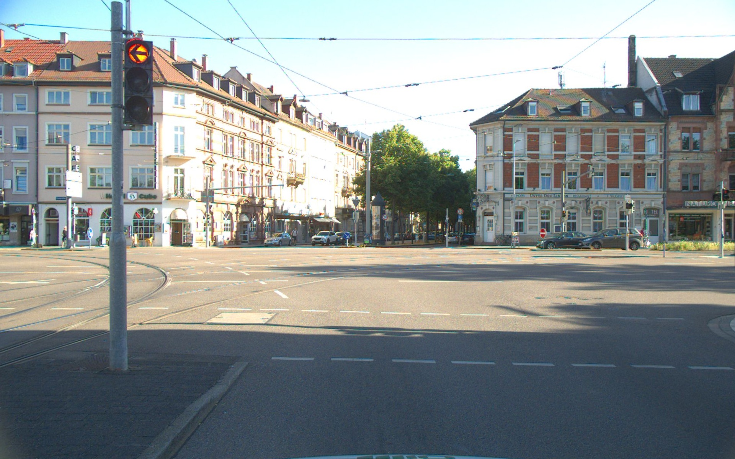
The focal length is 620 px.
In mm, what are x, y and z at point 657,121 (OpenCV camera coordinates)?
(26451, -9235, 57651)

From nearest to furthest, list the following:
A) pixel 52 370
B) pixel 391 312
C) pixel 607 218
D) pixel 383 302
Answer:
pixel 52 370, pixel 391 312, pixel 383 302, pixel 607 218

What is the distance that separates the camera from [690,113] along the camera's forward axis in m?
58.1

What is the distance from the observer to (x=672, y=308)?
1207 cm

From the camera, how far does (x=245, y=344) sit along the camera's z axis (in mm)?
7655

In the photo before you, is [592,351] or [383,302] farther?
[383,302]

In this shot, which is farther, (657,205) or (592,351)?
(657,205)

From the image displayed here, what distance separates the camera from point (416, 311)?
36.3ft

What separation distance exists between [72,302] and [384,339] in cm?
666

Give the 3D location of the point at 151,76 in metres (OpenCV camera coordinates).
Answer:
(-2.21, -1.42, 6.16)

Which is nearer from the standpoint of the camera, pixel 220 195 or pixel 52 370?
pixel 52 370

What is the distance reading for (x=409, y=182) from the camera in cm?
6897

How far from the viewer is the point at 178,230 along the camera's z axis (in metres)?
64.7

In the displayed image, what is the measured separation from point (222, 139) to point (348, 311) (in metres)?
56.7

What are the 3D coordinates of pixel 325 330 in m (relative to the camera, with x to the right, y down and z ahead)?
(-0.68, 1.43, 8.84)

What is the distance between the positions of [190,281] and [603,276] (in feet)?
39.4

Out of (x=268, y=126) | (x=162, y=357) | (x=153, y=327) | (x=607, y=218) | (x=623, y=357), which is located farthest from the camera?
(x=268, y=126)

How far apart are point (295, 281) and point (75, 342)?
8653mm

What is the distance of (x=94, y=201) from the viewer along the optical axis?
187ft

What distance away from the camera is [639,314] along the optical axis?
36.7ft

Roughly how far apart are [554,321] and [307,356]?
469 cm

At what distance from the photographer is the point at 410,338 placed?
27.8ft

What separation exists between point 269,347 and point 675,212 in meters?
58.8
